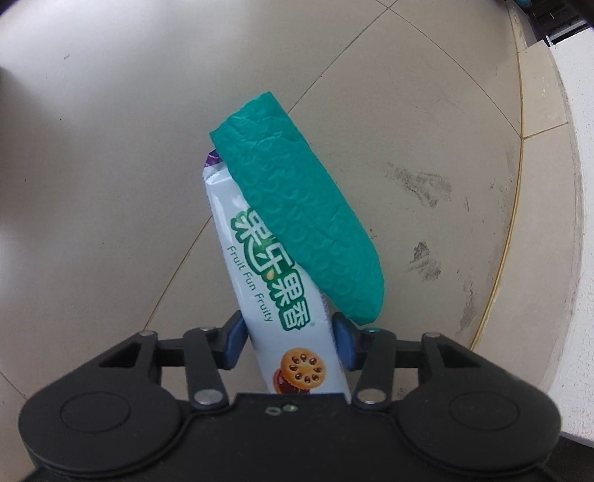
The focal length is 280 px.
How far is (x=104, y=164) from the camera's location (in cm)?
17.1

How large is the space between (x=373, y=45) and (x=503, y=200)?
251 mm

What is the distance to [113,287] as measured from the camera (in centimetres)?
16.9

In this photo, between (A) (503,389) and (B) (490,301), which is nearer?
(A) (503,389)

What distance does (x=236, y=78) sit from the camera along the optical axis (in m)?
0.201

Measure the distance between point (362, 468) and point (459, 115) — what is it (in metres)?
0.368

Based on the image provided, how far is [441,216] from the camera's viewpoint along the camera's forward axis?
24.4cm

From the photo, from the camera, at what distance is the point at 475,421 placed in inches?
1.67

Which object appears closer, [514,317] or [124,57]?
[124,57]

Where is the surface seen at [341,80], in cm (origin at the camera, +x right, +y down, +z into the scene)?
(4.5, -16.6, 22.7)

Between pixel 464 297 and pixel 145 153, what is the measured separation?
32.1 centimetres

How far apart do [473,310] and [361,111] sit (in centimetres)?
23.5

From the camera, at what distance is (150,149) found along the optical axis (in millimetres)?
182

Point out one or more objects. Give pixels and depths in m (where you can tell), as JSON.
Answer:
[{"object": "folded teal bubble mailer", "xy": [297, 211]}, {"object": "white biscuit wrapper", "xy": [274, 296], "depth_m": 0.123}]

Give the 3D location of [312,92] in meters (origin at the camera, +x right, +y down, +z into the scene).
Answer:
(0.016, -0.143, 0.218)

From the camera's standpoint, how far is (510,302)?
243mm

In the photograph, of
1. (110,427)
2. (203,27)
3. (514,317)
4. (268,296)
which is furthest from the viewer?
(514,317)

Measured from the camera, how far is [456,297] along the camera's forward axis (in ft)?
0.797
